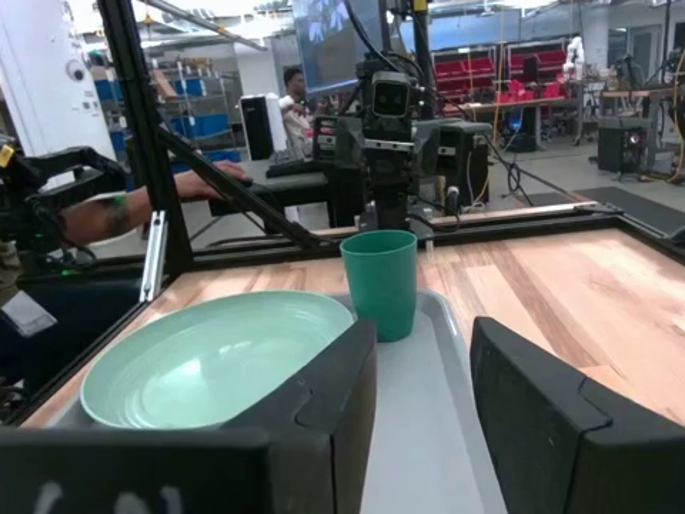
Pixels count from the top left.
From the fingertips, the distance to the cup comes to 0.344 meters.
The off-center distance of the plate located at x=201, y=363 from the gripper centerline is 0.198 meters to the left.
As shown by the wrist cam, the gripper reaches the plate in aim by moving down.
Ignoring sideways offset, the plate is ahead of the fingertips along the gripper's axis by 0.313 meters.
